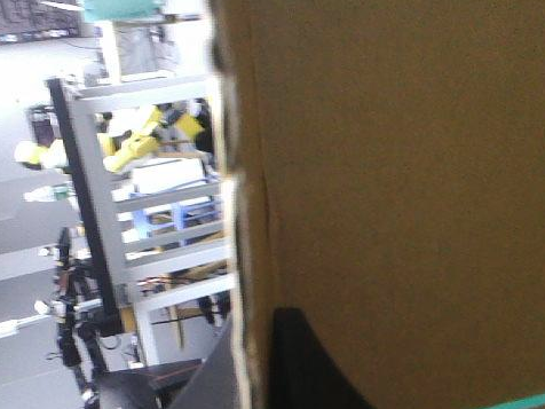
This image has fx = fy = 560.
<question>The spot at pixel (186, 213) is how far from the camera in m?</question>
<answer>2.61 meters</answer>
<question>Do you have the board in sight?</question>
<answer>Yep</answer>
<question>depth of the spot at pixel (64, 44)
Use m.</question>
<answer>3.52 meters</answer>
